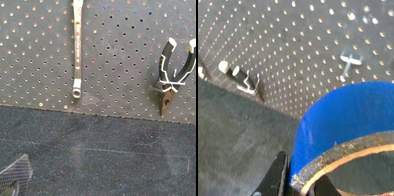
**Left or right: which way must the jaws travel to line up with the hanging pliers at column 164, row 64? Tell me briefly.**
Right for the hanging pliers at column 164, row 64.

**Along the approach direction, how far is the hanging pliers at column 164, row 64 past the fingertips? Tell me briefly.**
Roughly 21.9 centimetres.

